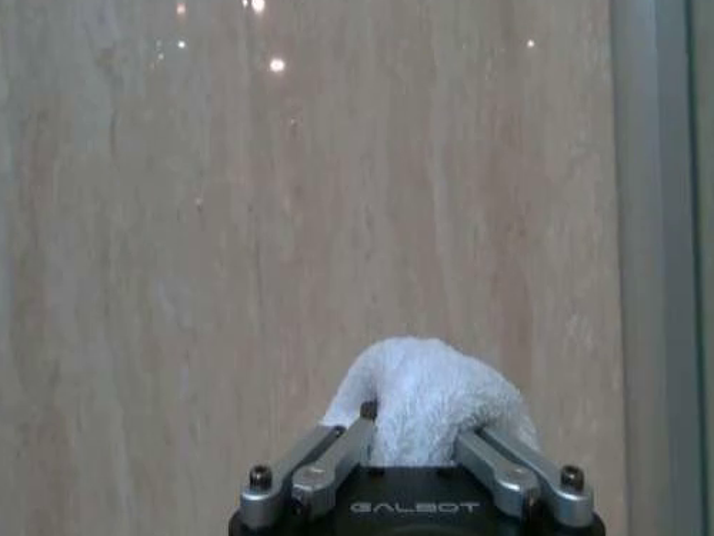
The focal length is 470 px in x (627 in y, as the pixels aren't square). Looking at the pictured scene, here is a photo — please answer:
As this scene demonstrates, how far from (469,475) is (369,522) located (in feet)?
0.13

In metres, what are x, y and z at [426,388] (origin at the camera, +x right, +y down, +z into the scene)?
(0.025, 0.032, 0.167)

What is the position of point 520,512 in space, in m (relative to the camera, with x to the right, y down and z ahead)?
(0.044, 0.049, 0.123)

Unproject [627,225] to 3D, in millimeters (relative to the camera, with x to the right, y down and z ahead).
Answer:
(189, -23, 314)

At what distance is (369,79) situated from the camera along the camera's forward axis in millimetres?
317

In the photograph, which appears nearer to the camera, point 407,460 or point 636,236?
point 407,460

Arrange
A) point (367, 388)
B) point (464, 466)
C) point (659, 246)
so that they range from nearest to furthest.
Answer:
point (464, 466) → point (367, 388) → point (659, 246)

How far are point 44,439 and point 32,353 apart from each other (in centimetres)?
4.4

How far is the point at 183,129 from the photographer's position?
314 mm

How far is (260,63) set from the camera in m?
0.32

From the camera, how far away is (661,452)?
0.976 ft

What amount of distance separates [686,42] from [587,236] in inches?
4.27

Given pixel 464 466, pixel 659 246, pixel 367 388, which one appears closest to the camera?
pixel 464 466

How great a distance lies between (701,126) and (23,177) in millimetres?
459

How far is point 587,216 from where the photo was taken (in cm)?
32.1

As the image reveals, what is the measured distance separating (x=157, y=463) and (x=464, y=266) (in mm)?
231

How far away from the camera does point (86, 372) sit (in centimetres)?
31.5

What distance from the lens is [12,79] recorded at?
1.022 ft

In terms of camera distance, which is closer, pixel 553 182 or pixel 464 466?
pixel 464 466

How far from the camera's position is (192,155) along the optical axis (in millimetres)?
315

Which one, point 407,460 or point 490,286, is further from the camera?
point 490,286

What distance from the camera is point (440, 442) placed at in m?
0.16

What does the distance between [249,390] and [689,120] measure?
1.031 feet
